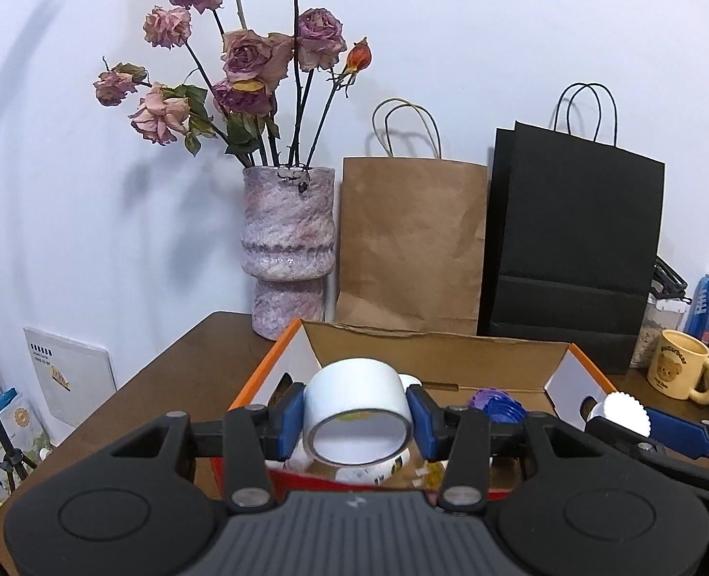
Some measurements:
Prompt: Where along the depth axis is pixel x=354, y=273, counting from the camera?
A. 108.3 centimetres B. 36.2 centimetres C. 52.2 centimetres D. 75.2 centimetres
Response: C.

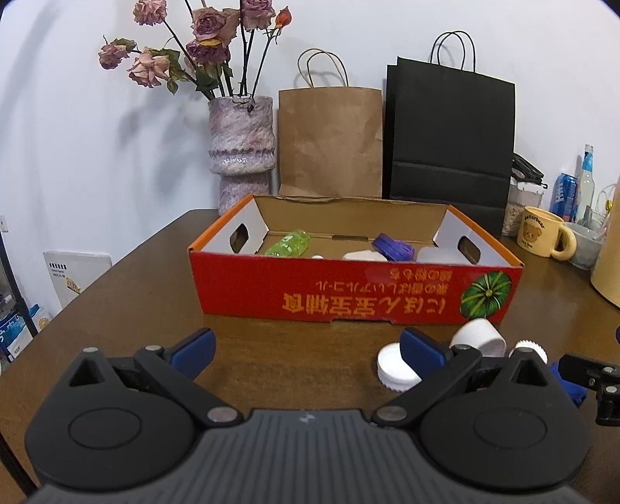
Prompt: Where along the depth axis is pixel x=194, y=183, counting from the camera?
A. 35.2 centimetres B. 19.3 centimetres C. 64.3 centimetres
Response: C.

